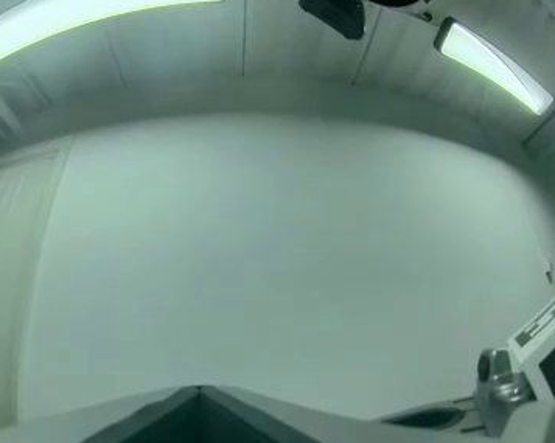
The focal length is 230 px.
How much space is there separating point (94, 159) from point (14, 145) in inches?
23.74

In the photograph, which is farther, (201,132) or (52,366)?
(201,132)

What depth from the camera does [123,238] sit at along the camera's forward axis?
0.664m

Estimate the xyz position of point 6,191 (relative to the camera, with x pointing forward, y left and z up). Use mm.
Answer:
(609, 1152, 218)

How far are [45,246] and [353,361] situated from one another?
1133 mm

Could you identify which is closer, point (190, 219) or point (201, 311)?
point (201, 311)

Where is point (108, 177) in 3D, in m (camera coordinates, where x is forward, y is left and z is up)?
(0.768, 0.639, 0.204)

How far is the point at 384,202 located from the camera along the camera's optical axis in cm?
103.5

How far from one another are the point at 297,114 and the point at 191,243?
854mm

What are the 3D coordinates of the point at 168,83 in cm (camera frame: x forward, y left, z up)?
(115.5, 53.5, 79.6)

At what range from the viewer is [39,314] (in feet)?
1.469

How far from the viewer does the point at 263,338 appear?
0.634 m

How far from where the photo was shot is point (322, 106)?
4.222 ft

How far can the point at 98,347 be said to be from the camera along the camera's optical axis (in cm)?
47.4

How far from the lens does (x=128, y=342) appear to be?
0.511 metres

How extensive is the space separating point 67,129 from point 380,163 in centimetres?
151.7

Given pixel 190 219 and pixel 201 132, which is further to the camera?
pixel 201 132

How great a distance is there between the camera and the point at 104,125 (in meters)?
0.913

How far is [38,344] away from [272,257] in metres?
0.834

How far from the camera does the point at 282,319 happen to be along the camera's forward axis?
26.65 inches

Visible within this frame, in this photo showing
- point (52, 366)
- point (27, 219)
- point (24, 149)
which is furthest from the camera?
point (24, 149)

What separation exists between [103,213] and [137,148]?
0.340m

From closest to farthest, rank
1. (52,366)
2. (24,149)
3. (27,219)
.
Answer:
(52,366) < (27,219) < (24,149)
